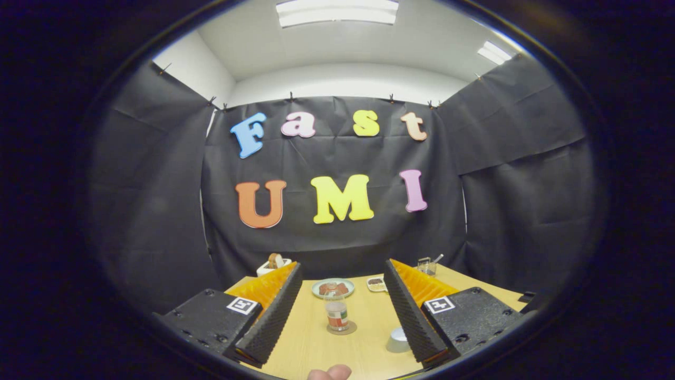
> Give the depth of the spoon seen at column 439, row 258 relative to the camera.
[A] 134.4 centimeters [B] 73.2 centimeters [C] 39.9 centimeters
B
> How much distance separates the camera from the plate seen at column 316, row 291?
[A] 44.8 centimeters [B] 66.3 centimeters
B
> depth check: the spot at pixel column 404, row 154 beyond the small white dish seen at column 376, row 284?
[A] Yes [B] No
A
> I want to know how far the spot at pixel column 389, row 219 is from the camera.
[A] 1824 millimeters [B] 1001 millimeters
B
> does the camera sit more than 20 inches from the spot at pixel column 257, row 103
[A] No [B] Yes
B
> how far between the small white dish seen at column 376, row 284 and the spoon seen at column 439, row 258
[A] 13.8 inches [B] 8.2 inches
A
